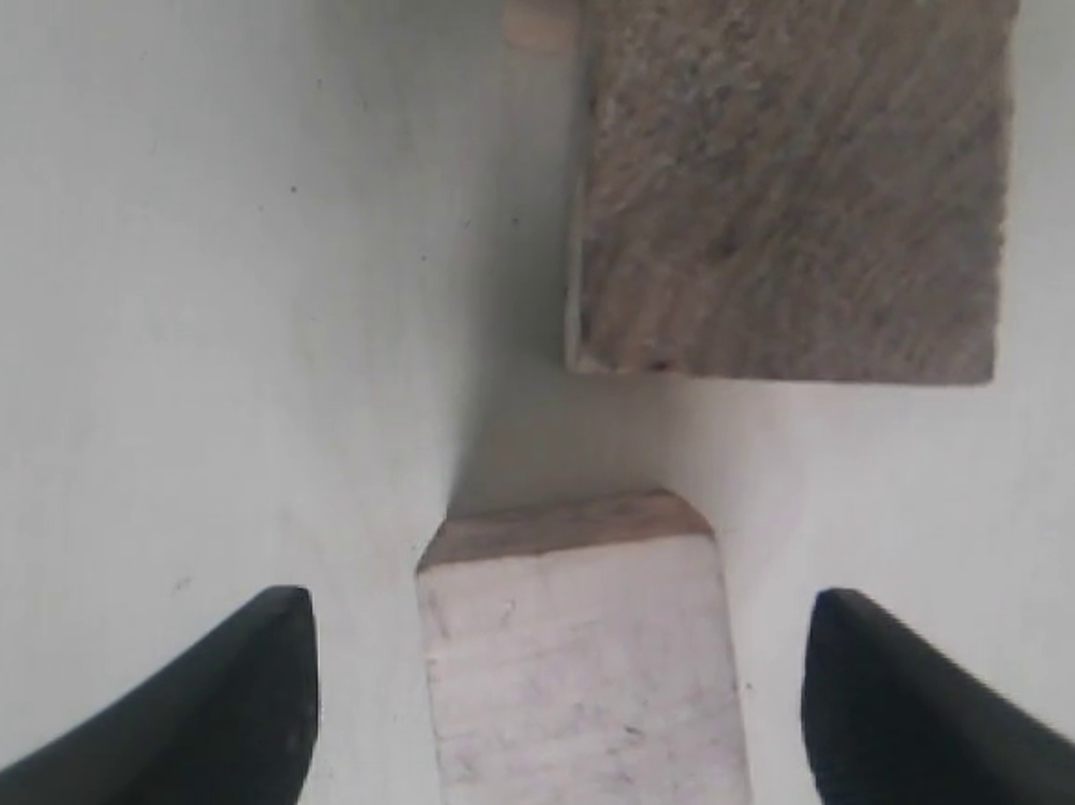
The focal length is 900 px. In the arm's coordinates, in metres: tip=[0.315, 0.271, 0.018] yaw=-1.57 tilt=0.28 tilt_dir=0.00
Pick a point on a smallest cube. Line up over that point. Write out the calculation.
Smallest cube: pixel (583, 669)
Going straight down, the gripper lands at: (555, 647)
Gap right in the picture ~ 0.003 m
Gap up in the picture ~ 0.002 m
Picture right, in the arm's axes = (cos(yaw), sin(yaw)) = (cos(-1.57), sin(-1.57)) = (0.001, -1.000)
Picture up, in the arm's axes = (-sin(yaw), cos(yaw)) = (1.000, 0.001)
Move = gap right * picture right + gap up * picture up = 0.003 * (0.001, -1.000) + 0.002 * (1.000, 0.001) = (0.002, -0.003) m
Target = tip + move = (0.315, 0.271) + (0.002, -0.003) = (0.317, 0.268) m
Distance to move = sqrt(0.002**2 + (-0.003)**2) = 0.004 m
Already lined up (within 0.02 m)? 0.004 < 0.02, so yes
